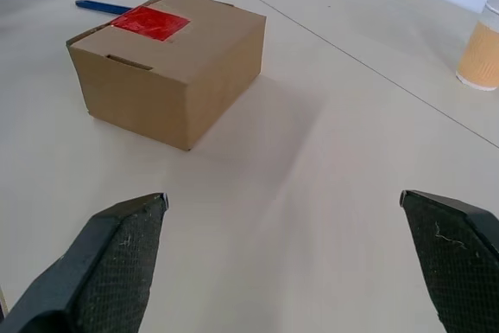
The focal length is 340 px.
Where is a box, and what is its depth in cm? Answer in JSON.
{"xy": [161, 69], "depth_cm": 21.2}
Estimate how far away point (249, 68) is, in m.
0.293
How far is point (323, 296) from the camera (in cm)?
18.7
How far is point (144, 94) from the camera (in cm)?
22.2
